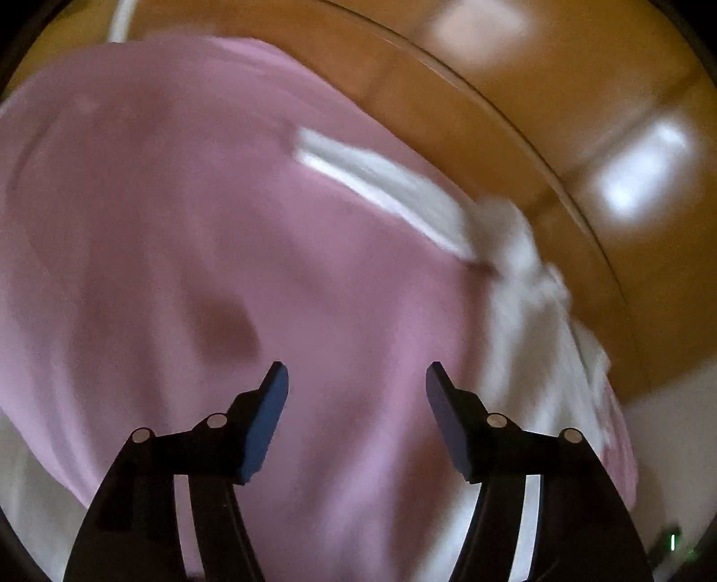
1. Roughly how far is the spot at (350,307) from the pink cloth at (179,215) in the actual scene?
~5.7 in
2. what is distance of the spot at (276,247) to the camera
~7.7 in
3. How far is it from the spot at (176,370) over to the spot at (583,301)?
~31.2 in
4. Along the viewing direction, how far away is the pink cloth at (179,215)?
~6.3 in
